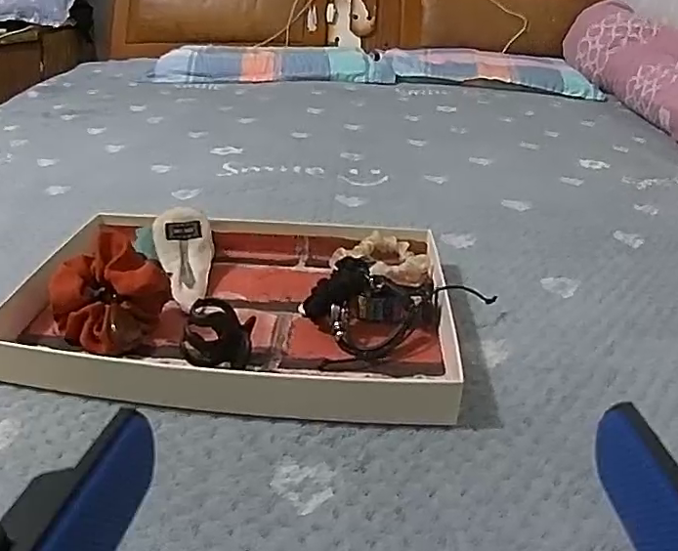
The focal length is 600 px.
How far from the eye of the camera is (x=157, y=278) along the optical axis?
0.424 meters

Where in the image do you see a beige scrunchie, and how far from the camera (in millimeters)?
(386, 247), 542 millimeters

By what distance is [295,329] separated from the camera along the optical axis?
18.01 inches

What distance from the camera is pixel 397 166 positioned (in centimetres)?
87.8

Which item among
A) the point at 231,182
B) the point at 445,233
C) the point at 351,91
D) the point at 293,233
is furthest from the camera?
the point at 351,91

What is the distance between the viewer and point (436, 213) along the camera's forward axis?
0.694 m

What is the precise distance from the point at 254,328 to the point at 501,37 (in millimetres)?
1716

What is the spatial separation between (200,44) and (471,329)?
5.735ft

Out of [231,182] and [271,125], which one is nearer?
[231,182]

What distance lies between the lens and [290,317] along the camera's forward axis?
47.4cm

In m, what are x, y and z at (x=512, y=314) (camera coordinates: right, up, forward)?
(0.142, -0.033, 0.482)

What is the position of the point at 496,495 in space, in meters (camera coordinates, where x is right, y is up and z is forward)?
(0.085, -0.122, 0.308)

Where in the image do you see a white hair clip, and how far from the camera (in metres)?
[188, 253], 0.519 metres

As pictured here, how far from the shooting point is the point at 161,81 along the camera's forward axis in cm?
153.7

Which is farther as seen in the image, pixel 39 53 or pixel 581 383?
pixel 39 53

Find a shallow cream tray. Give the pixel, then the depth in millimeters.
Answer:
(214, 396), 360 millimeters

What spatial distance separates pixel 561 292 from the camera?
20.31 inches

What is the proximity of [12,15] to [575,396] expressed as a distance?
2036 millimetres

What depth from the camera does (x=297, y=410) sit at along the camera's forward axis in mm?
361

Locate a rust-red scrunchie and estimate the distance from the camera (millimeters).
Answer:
[105,298], 429 millimeters

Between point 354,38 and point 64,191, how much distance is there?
1.414m
